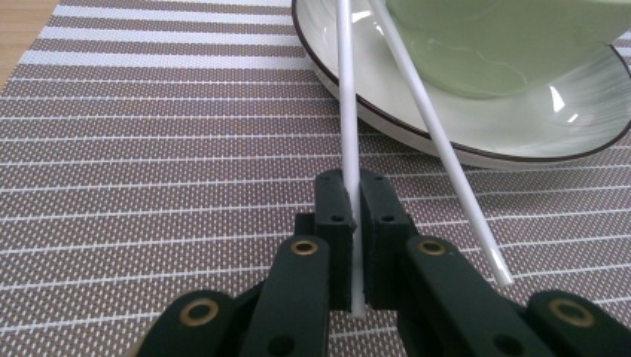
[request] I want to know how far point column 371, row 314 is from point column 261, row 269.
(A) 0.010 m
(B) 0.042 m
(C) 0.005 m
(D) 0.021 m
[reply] (B)
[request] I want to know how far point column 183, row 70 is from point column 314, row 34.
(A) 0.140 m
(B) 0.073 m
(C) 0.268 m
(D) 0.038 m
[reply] (B)
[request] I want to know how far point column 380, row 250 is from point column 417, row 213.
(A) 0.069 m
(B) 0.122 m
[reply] (A)
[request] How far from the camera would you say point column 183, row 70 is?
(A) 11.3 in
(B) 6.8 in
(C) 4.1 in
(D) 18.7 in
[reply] (B)
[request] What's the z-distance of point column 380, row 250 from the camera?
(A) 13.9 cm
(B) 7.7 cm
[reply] (B)
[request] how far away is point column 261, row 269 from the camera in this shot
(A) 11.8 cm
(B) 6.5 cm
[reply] (A)
